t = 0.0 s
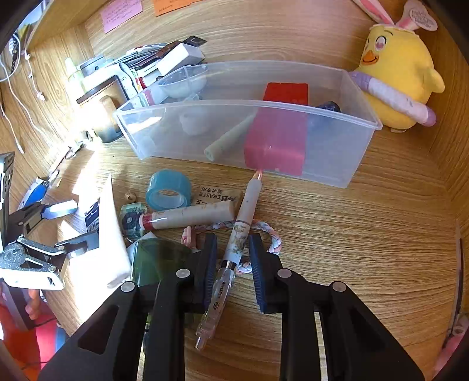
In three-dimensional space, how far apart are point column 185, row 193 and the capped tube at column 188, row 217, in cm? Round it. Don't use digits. Two centimetres.
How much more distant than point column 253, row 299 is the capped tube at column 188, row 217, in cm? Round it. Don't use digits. Three centimetres.
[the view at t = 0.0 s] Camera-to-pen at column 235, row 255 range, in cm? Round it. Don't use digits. Eleven centimetres.
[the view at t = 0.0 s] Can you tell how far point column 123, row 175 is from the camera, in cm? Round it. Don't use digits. Twenty-one centimetres.
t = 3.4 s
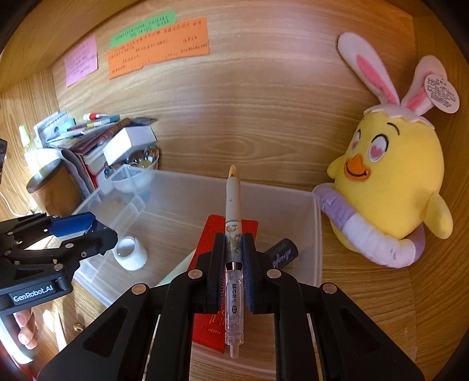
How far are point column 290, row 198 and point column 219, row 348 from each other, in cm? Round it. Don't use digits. Sixteen centimetres.
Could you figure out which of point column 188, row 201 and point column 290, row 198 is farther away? Point column 188, row 201.
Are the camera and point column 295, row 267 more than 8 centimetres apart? Yes.
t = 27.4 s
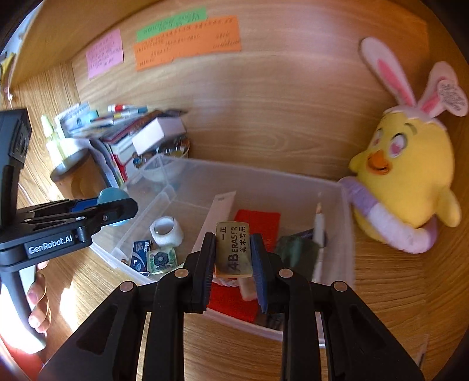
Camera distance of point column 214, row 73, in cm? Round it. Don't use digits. Twenty-four centimetres.
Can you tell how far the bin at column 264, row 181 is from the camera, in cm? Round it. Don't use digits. Twenty-one centimetres.
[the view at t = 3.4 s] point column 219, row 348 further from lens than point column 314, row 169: No.
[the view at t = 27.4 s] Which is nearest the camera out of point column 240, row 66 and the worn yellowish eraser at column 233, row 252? The worn yellowish eraser at column 233, row 252.
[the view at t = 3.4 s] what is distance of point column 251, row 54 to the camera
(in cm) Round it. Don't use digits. Nineteen centimetres.
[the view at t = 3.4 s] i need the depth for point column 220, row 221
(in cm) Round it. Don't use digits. Nineteen centimetres.
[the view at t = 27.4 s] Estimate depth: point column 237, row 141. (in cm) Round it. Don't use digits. Thirty-one centimetres.
